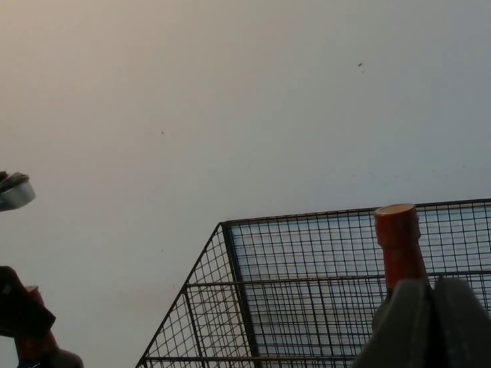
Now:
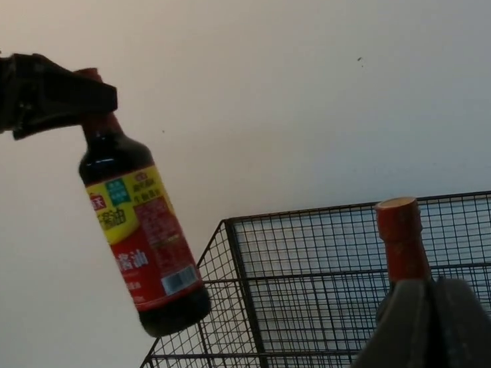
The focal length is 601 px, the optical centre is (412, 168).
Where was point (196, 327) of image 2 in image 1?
[191, 330]
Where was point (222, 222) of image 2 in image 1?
[220, 225]
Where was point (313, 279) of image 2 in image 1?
[309, 284]
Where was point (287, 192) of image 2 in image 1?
[285, 197]
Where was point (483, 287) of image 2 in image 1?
[479, 295]
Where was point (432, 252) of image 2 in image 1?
[430, 258]
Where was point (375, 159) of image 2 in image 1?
[373, 165]
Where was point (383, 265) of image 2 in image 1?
[380, 271]
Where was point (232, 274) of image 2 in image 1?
[228, 277]
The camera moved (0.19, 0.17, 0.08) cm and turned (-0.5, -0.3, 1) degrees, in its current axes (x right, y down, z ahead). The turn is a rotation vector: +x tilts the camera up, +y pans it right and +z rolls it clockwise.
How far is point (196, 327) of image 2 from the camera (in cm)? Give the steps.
Match in image 1: (191, 330)
Lens distortion: small
With the camera's turn undone = (191, 330) rotated by (0.5, 0.3, -1) degrees = (198, 328)
Parallax in x = 198 - 196 = 2 px, too small to triangulate
Estimated depth ~ 78.9 cm
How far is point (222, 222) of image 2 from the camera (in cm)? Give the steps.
Match in image 1: (220, 225)
Lens distortion: small
With the camera's turn undone = (220, 225) rotated by (0.5, 0.3, -1) degrees = (225, 223)
Parallax in x = 225 - 222 = 3 px, too small to triangulate
Estimated depth ~ 73.1 cm
